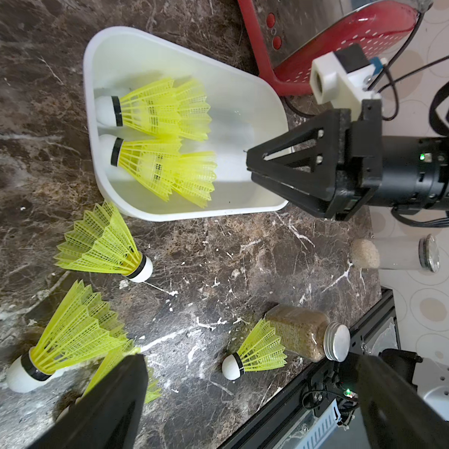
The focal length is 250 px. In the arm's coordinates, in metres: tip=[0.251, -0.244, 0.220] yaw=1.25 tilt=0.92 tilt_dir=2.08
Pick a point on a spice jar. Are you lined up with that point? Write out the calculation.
Spice jar: pixel (315, 337)
Going straight down, the gripper lands at: (111, 304)
Gap right in the image ≈ 0.217 m
Gap up in the image ≈ -0.050 m
Image right, in the arm's axes = (cos(yaw), sin(yaw)) = (cos(1.25), sin(1.25)) = (0.315, 0.949)
Image up, in the arm's axes = (-sin(yaw), cos(yaw)) = (-0.949, 0.315)
Move = gap right × image right + gap up × image up = 0.217 × (0.315, 0.949) + (-0.050) × (-0.949, 0.315) = (0.116, 0.190) m
New position = tip + move = (0.251, -0.244) + (0.116, 0.190) = (0.367, -0.054) m
Distance to move = √(0.116² + 0.190²) = 0.223 m
Lined up (within 0.02 m)? 0.223 ≥ 0.02, so no
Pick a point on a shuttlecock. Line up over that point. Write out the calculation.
Shuttlecock: pixel (260, 354)
Going straight down, the gripper lands at: (111, 304)
Gap right in the image ≈ 0.168 m
Gap up in the image ≈ -0.070 m
Image right, in the arm's axes = (cos(yaw), sin(yaw)) = (cos(1.25), sin(1.25)) = (0.315, 0.949)
Image up, in the arm's axes = (-sin(yaw), cos(yaw)) = (-0.949, 0.315)
Move = gap right × image right + gap up × image up = 0.168 × (0.315, 0.949) + (-0.070) × (-0.949, 0.315) = (0.119, 0.137) m
New position = tip + move = (0.251, -0.244) + (0.119, 0.137) = (0.370, -0.107) m
Distance to move = √(0.119² + 0.137²) = 0.181 m
Already lined up (within 0.02 m)? 0.181 ≥ 0.02, so no
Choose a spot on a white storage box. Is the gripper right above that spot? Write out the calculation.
White storage box: pixel (130, 58)
Going straight down, the gripper lands at: (111, 304)
Gap right in the image ≈ -0.010 m (as if seen from straight overhead; perspective puts the point's pixel right of the landing spot)
Gap up in the image ≈ 0.221 m
Image right, in the arm's axes = (cos(yaw), sin(yaw)) = (cos(1.25), sin(1.25)) = (0.315, 0.949)
Image up, in the arm's axes = (-sin(yaw), cos(yaw)) = (-0.949, 0.315)
Move = gap right × image right + gap up × image up = -0.010 × (0.315, 0.949) + 0.221 × (-0.949, 0.315) = (-0.213, 0.060) m
New position = tip + move = (0.251, -0.244) + (-0.213, 0.060) = (0.038, -0.184) m
Distance to move = √((-0.213)² + 0.060²) = 0.221 m
Lined up (within 0.02 m)? 0.221 ≥ 0.02, so no
